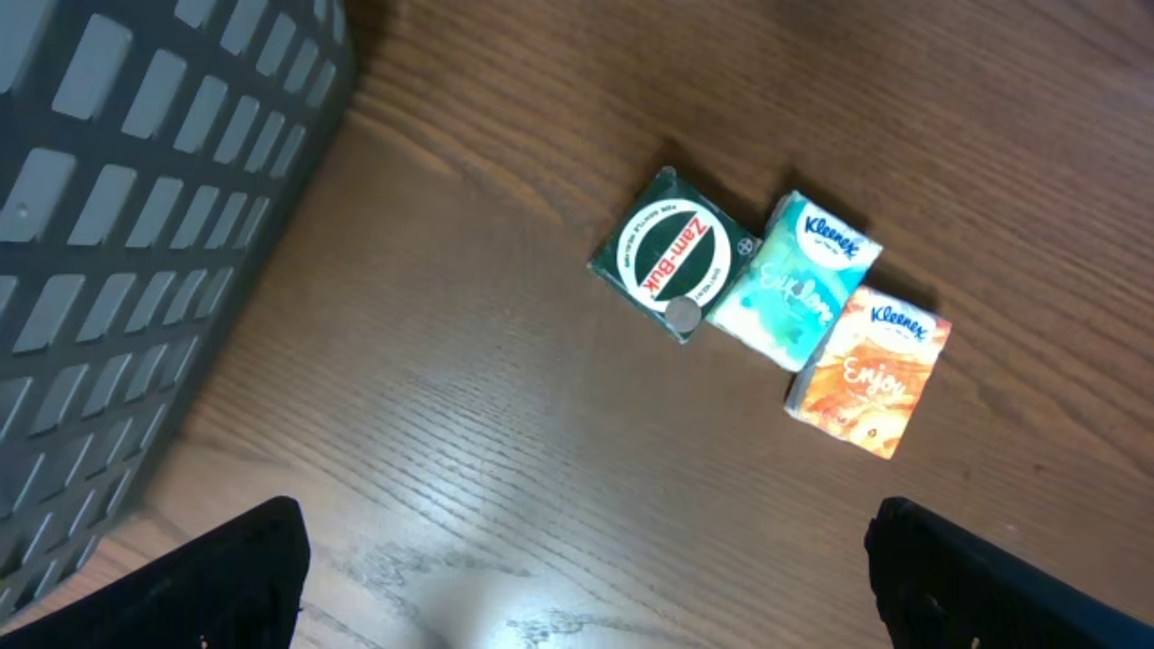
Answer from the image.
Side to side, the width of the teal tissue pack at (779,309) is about 4.7 centimeters.
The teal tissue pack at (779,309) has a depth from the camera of 28.0 centimeters.
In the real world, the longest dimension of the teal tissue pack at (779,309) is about 7.3 centimeters.
